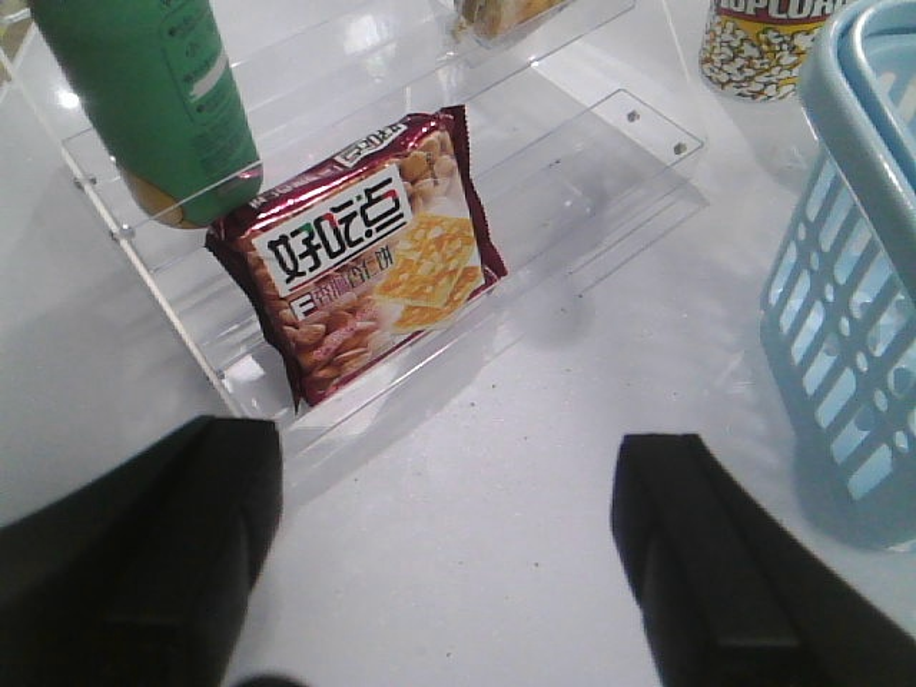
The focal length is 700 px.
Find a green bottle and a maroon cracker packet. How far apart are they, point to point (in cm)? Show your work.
Green bottle: pixel (145, 63), depth ≈ 27.8 cm
Maroon cracker packet: pixel (354, 258), depth ≈ 35.2 cm
Difference in the image plane ≈ 10.0 cm
Depth difference = 35.2 − 27.8 = 7.4 cm
Straight-line distance = √(difference in the image plane² + depth difference²) = √(10.0² + 7.4²) = 12.4 cm
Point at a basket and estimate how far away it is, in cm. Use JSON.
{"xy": [837, 328], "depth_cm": 33.1}
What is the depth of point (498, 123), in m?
0.543
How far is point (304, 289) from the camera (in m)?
0.343
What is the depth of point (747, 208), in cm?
48.8
